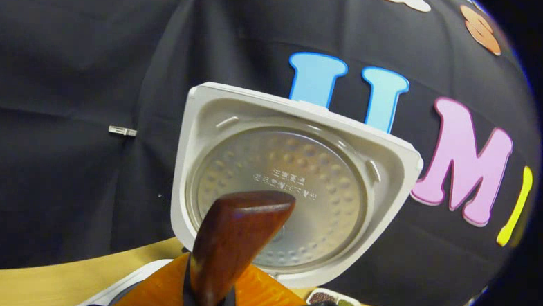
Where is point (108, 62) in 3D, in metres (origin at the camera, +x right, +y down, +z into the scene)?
(-0.599, -0.415, 0.617)

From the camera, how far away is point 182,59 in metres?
0.72

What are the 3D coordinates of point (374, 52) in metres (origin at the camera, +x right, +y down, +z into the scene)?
(0.336, -0.326, 0.552)

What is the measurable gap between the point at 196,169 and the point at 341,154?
15.5 cm

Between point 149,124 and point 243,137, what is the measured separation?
2.313 ft

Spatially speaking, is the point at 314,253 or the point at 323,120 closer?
the point at 323,120

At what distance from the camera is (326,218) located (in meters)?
0.23

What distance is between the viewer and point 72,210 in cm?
61.6

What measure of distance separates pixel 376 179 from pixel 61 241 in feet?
3.71

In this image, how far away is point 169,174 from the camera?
74.8 centimetres

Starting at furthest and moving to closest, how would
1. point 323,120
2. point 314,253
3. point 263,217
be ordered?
point 314,253
point 323,120
point 263,217

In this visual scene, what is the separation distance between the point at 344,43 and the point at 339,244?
24.13 inches

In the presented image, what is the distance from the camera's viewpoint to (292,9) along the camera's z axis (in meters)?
0.61

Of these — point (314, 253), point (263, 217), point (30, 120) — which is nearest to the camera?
point (263, 217)

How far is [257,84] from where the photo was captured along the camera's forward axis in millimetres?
660

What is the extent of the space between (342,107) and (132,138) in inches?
31.19

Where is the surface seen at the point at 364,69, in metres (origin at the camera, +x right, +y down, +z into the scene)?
(0.291, -0.265, 0.566)

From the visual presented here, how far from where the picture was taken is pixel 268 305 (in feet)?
0.26

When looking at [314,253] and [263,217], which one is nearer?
[263,217]

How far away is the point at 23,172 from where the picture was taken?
397 millimetres

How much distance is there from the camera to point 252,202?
0.08 metres

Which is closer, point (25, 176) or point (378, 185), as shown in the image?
point (378, 185)

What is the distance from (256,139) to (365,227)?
15.8cm
